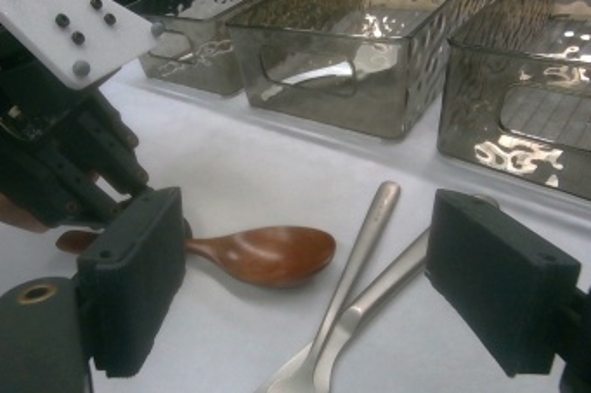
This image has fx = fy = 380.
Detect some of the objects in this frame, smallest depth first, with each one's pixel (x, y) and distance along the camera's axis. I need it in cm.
silver metal fork: [297, 374], 16.5 cm
silver metal fork: [409, 264], 19.2 cm
brown wooden spoon: [278, 257], 19.3 cm

